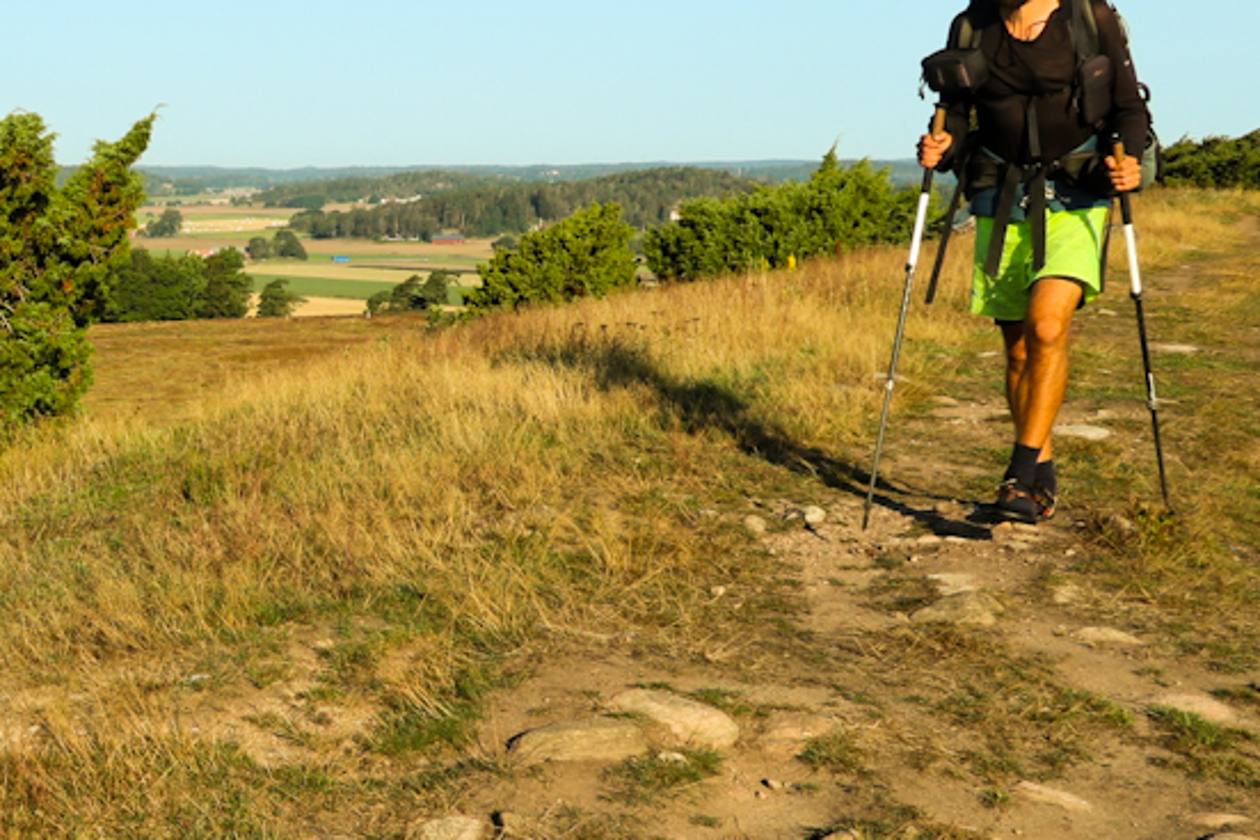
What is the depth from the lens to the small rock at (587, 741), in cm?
328.9
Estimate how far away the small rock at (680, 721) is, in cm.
343.0
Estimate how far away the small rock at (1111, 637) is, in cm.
413.3
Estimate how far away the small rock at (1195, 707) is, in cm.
359.0
